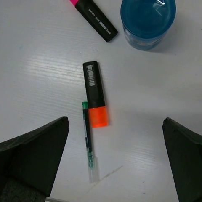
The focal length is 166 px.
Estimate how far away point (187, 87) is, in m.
0.26
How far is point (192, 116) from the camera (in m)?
0.27
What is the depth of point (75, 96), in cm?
27.5
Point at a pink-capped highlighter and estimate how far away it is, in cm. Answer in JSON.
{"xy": [95, 18], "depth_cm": 24.8}
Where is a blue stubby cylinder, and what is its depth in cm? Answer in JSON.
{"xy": [147, 18], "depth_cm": 19.0}
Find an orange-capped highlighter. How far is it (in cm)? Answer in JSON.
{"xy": [95, 95], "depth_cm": 25.9}
